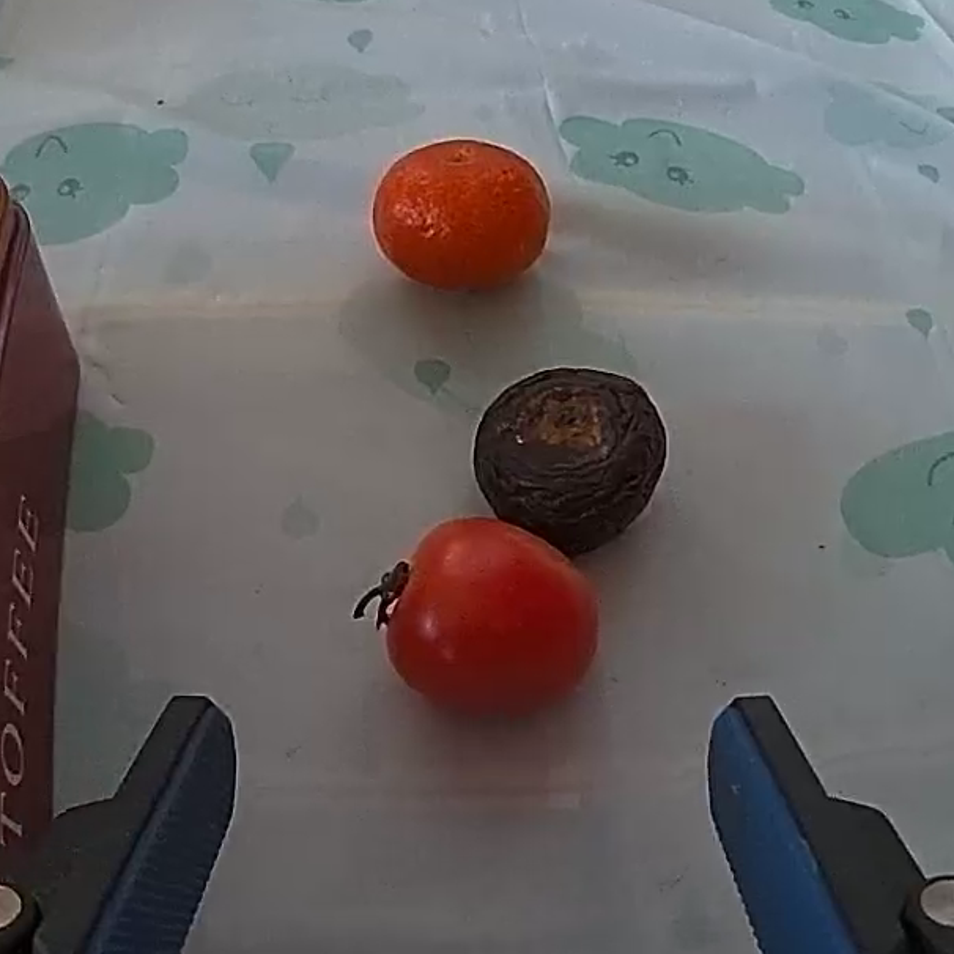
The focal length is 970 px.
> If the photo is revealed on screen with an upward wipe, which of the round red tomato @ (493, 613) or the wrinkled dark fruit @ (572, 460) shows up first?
the round red tomato
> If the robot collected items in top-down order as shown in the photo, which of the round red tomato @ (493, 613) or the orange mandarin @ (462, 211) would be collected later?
the round red tomato
